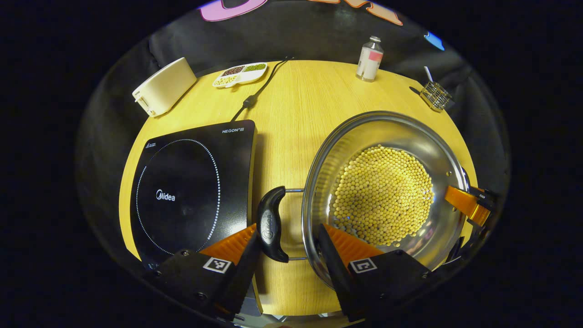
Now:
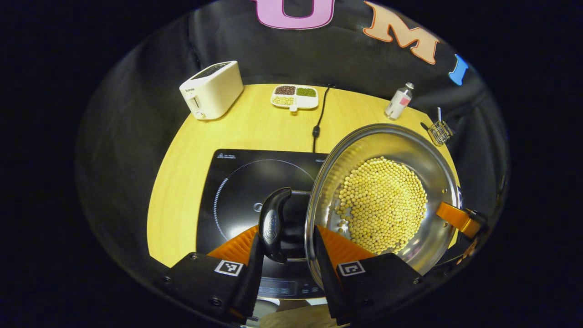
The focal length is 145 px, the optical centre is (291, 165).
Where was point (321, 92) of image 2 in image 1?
[272, 64]
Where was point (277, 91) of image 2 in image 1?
[224, 74]
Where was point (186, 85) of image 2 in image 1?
[137, 89]
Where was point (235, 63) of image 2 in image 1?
[181, 59]
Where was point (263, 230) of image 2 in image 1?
on the gripper
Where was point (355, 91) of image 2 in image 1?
[319, 60]
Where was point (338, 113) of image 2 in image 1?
[288, 81]
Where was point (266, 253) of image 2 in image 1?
on the gripper
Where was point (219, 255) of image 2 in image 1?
on the gripper
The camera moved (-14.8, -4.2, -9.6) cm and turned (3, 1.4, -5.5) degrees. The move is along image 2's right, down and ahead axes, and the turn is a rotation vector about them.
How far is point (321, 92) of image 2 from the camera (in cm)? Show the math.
Match in image 1: (272, 64)
Lens distortion: too large to triangulate
Estimated depth ≈ 49.6 cm
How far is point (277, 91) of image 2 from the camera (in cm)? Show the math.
Match in image 1: (224, 74)
Lens distortion: too large to triangulate
Estimated depth ≈ 46.5 cm
